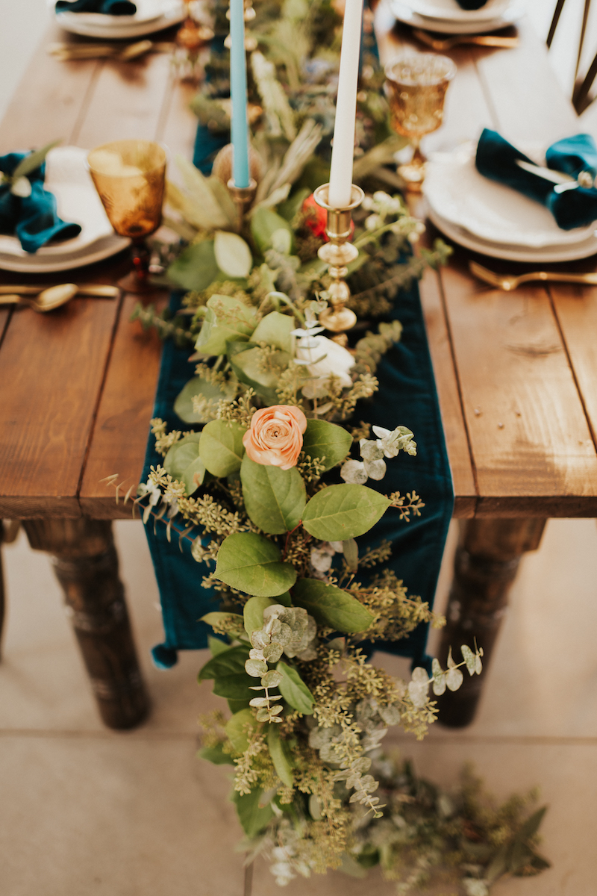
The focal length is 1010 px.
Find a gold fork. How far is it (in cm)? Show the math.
Pixel: (465, 40)
Opposite edges: (414, 36), (517, 42)
Apparent span = √((517 − 414)² + (42 − 36)²) = 103 px
Physical span ≈ 20.1 cm
Depth = focal length × physical span / apparent span = 1010 × 20.1 / 103 = 197.1 cm
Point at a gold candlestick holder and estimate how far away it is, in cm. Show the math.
Pixel: (338, 259)
Opposite edges: (327, 184), (338, 332)
Apparent span = √((338 − 327)² + (332 − 184)²) = 148 px
Physical span ≈ 16.9 cm
Depth = focal length × physical span / apparent span = 1010 × 16.9 / 148 = 115.3 cm
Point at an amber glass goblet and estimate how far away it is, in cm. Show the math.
Pixel: (131, 196)
Opposite edges: (124, 140), (142, 290)
Apparent span = √((142 − 124)² + (290 − 140)²) = 151 px
Physical span ≈ 19.8 cm
Depth = focal length × physical span / apparent span = 1010 × 19.8 / 151 = 132.4 cm
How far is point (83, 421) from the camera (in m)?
1.219
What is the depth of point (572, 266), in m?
1.407
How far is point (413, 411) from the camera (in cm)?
121.1
